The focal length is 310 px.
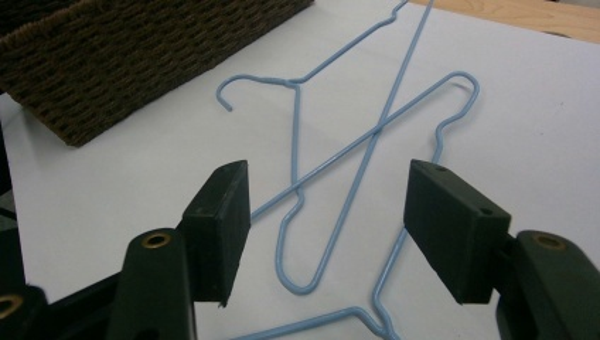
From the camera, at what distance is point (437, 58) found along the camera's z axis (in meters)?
0.31

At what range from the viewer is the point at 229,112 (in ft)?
1.09

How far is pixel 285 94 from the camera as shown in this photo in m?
0.33

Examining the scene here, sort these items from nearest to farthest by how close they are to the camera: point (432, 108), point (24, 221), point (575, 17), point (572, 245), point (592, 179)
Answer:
point (572, 245) < point (592, 179) < point (432, 108) < point (24, 221) < point (575, 17)

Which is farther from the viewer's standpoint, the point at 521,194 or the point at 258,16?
the point at 258,16

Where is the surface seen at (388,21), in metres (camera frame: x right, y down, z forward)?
(0.108, -0.178, 0.370)

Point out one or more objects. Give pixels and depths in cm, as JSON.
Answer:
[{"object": "white table", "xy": [538, 128], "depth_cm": 23.4}]

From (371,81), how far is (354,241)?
0.17 meters

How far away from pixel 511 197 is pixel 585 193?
1.66 inches

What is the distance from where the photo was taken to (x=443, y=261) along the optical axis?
0.08 metres

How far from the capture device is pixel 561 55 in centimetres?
27.6

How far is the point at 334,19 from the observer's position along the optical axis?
403mm

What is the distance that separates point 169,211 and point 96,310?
216 mm

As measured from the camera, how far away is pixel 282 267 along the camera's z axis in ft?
0.70

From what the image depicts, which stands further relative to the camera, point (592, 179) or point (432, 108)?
point (432, 108)

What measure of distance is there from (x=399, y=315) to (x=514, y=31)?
0.30 m

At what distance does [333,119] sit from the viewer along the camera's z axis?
0.29m

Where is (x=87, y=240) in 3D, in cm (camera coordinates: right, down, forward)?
(-18.5, 6.2, 26.7)
